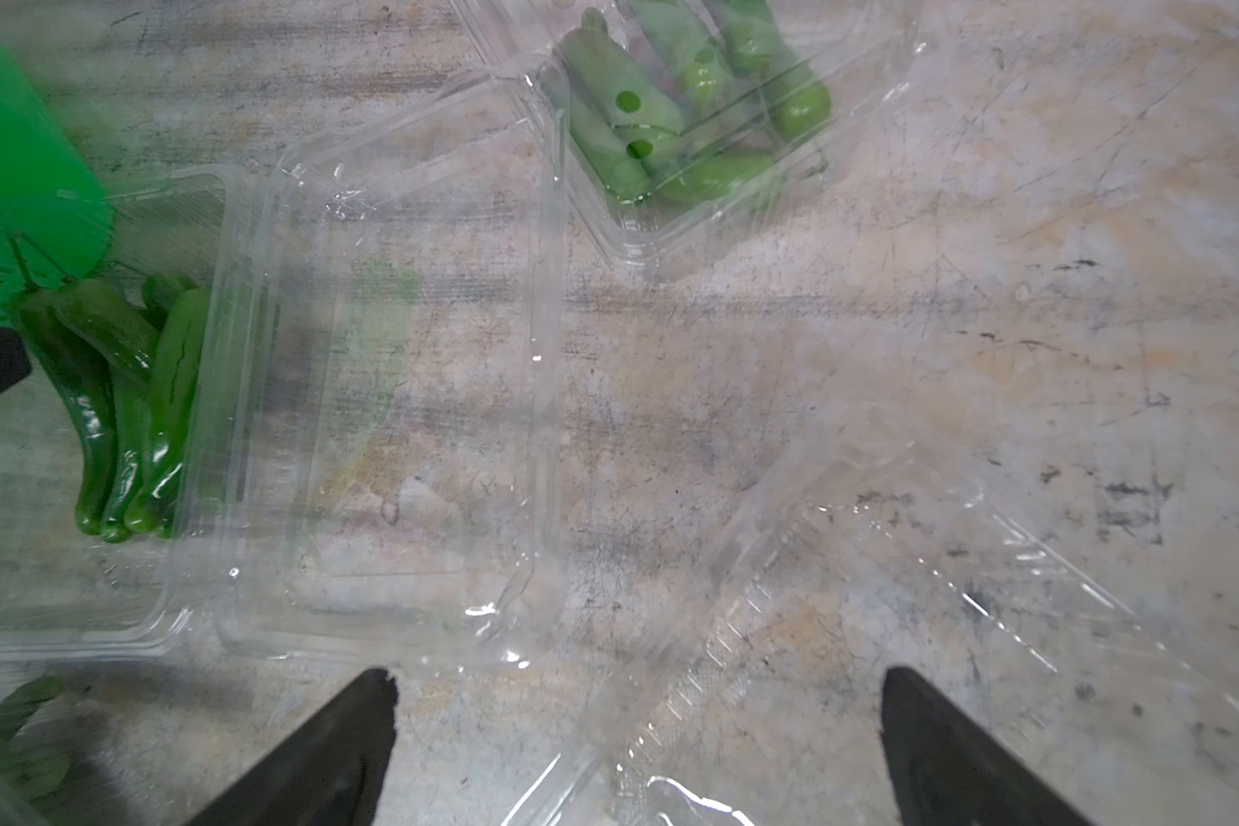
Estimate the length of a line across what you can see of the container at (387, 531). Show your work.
Actual size ≈ 25.6 cm
Edge pixels: (388, 664), (393, 115)
Apparent size = sqrt((393 - 388)^2 + (664 - 115)^2) = 549 px
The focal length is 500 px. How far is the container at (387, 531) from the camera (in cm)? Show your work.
Distance = focal length * actual size / apparent size = 500 * 25.6 / 549 = 23.3 cm
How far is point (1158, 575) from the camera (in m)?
0.17
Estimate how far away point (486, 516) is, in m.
0.21
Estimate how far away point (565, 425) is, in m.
0.22
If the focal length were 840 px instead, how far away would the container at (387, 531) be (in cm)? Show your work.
Distance = focal length * actual size / apparent size = 840 * 25.6 / 549 = 39.2 cm
